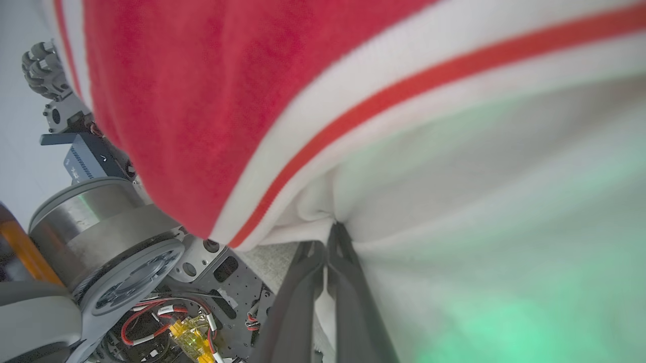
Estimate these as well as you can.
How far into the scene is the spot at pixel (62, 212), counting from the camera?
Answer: The spot at pixel (62, 212) sits about 18.2 centimeters away.
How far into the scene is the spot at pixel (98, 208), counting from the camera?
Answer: The spot at pixel (98, 208) sits about 19.3 centimeters away.
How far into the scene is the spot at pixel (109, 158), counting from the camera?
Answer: The spot at pixel (109, 158) sits about 28.0 centimeters away.
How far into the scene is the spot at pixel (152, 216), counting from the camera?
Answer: The spot at pixel (152, 216) sits about 21.2 centimeters away.
